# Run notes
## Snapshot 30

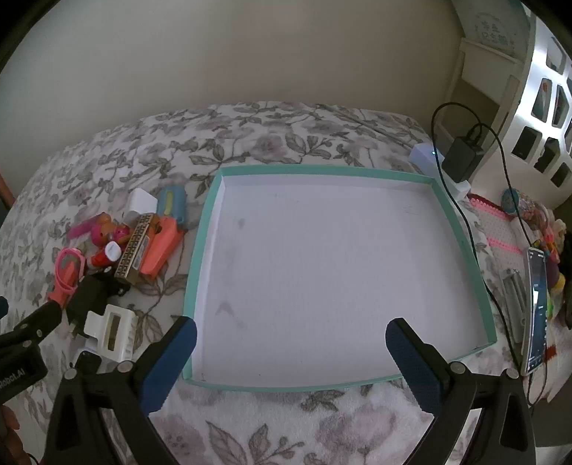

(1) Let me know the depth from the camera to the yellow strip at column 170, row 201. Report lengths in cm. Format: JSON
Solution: {"answer_cm": 25}
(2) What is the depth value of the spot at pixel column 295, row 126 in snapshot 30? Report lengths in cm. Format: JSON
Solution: {"answer_cm": 38}
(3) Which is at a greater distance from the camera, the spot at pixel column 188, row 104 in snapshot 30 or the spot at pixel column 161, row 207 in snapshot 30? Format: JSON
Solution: {"answer": "spot at pixel column 188, row 104 in snapshot 30"}
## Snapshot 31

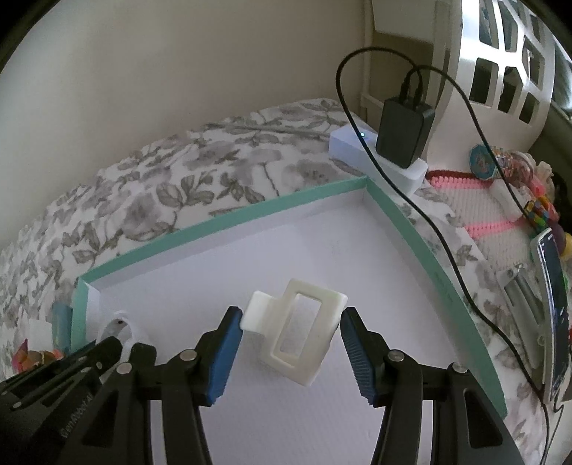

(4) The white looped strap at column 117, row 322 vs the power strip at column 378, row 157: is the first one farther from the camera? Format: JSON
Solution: {"answer": false}
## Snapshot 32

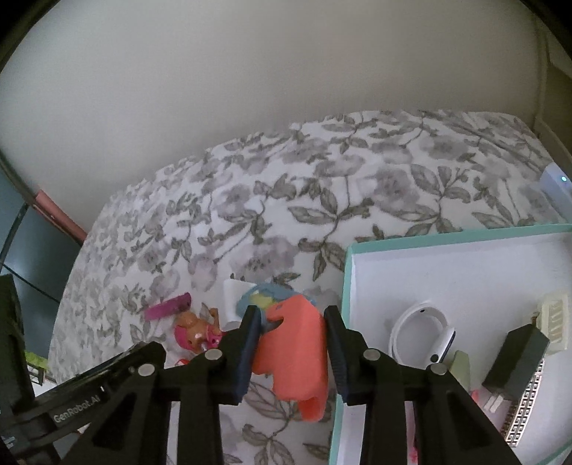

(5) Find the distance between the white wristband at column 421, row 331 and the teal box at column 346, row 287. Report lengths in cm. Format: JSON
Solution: {"answer_cm": 7}
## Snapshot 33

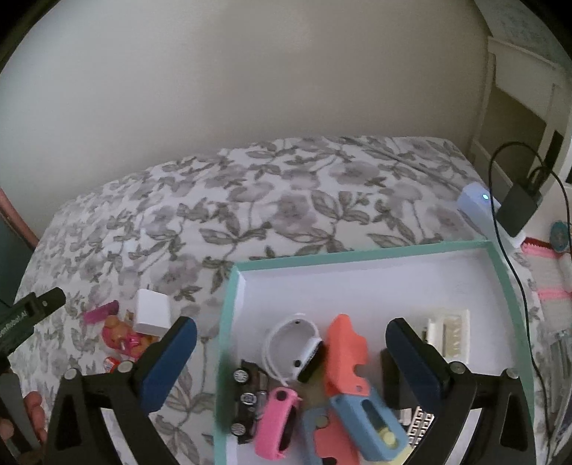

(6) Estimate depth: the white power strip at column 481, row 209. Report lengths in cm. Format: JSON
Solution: {"answer_cm": 22}
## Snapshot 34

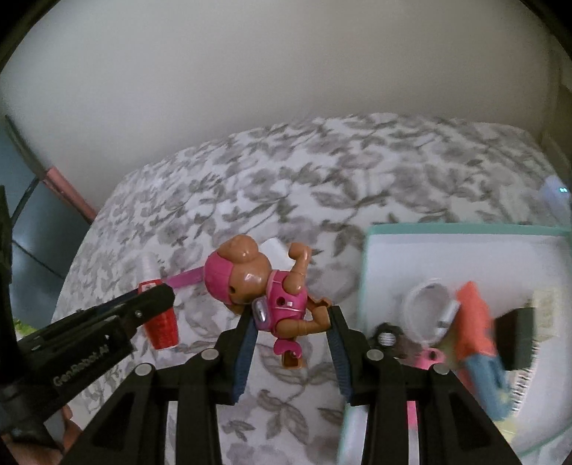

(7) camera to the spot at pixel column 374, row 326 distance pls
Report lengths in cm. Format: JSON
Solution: {"answer_cm": 18}
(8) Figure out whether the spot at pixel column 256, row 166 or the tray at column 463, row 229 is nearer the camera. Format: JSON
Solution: {"answer": "tray at column 463, row 229"}
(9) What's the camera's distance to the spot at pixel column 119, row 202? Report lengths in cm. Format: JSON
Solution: {"answer_cm": 59}
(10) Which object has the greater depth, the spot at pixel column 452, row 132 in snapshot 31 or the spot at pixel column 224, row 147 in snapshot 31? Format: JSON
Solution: {"answer": "spot at pixel column 224, row 147 in snapshot 31"}
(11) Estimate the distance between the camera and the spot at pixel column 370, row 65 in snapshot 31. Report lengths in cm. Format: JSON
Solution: {"answer_cm": 36}
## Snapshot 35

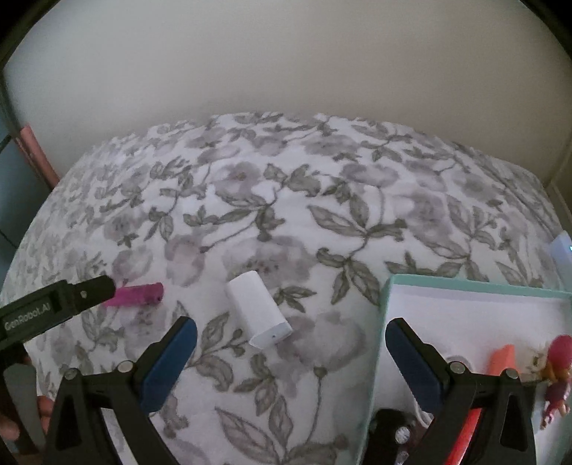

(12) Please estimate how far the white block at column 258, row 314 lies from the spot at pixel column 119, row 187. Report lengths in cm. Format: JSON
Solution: {"answer_cm": 36}
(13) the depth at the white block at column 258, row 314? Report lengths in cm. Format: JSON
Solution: {"answer_cm": 13}
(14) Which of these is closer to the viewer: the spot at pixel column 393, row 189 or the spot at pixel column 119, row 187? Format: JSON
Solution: {"answer": "spot at pixel column 393, row 189"}
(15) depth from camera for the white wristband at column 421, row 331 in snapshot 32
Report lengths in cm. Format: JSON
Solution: {"answer_cm": 15}
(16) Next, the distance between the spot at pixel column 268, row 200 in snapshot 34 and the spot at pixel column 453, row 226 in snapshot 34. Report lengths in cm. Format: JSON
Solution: {"answer_cm": 24}
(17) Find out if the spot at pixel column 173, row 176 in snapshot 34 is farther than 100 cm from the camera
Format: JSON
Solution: {"answer": false}
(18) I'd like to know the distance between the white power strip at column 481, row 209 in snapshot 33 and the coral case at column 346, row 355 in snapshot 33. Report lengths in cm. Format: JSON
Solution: {"answer_cm": 26}
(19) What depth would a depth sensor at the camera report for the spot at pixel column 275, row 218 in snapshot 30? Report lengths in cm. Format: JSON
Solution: {"answer_cm": 25}
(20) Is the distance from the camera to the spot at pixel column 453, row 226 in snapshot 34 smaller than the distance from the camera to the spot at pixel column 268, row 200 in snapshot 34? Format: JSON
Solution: {"answer": true}
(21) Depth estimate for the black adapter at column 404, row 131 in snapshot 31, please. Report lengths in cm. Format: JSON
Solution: {"answer_cm": 18}
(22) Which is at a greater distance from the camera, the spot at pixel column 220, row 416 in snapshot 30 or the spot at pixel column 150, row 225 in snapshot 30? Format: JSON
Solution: {"answer": "spot at pixel column 150, row 225 in snapshot 30"}
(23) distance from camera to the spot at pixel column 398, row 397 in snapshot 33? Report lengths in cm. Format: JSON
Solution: {"answer_cm": 11}
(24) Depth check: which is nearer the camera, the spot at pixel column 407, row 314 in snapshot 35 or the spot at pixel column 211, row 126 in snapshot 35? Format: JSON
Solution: {"answer": "spot at pixel column 407, row 314 in snapshot 35"}
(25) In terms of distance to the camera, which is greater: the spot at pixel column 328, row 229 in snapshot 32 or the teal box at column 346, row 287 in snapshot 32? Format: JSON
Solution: {"answer": "spot at pixel column 328, row 229 in snapshot 32"}
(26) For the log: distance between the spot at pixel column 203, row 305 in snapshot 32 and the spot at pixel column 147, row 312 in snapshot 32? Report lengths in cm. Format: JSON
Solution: {"answer_cm": 10}
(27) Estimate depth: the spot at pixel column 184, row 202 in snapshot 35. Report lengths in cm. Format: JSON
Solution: {"answer_cm": 25}
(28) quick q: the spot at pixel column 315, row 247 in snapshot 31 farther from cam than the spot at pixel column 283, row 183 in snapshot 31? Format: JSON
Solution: {"answer": false}
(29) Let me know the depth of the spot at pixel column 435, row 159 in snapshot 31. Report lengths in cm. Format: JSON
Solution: {"answer_cm": 25}
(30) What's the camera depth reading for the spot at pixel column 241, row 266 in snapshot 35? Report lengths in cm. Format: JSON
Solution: {"answer_cm": 20}
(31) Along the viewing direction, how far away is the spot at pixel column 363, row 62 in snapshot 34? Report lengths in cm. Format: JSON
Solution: {"answer_cm": 33}
